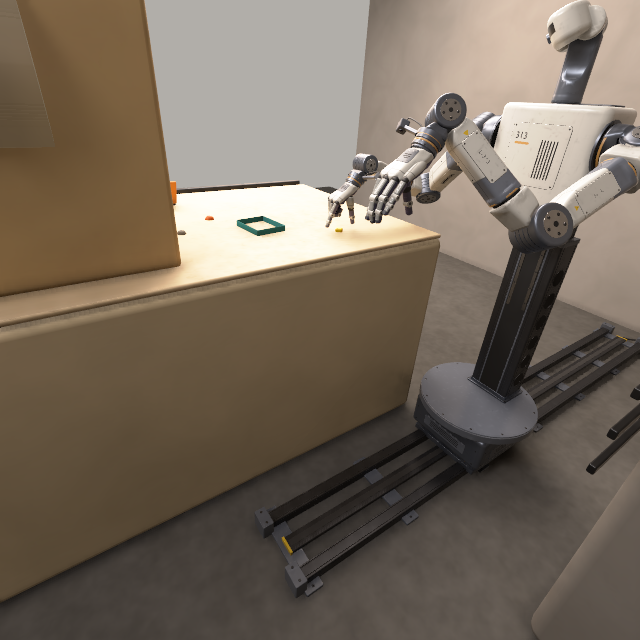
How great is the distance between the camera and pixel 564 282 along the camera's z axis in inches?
115.93

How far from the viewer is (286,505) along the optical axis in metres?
1.34

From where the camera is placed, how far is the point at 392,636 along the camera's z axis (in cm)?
106.3

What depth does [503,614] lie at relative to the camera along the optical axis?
1.12 metres

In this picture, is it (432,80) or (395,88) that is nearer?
(432,80)

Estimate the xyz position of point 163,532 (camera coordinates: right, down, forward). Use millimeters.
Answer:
(-522, 709, 1280)

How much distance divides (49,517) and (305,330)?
875 millimetres

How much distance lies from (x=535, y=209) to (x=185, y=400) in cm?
101.4

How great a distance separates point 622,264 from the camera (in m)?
2.61

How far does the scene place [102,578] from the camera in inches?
45.35

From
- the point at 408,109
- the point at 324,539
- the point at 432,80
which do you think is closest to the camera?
the point at 324,539

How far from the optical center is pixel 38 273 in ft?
2.90

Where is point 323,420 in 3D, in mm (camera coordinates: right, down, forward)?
(14, 405, 1544)

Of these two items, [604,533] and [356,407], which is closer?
[604,533]

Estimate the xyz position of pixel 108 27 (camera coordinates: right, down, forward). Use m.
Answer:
(-0.422, -0.583, 0.765)

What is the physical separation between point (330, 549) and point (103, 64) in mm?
1410

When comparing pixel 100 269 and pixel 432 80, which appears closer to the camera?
pixel 100 269

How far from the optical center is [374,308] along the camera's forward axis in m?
1.41

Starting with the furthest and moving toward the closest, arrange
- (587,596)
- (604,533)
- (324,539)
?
(324,539) > (587,596) > (604,533)

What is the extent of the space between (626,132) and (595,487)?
132.2 centimetres

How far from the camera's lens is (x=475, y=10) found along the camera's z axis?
3.00m

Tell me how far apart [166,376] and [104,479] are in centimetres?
35.2

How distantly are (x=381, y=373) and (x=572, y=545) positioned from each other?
872 millimetres
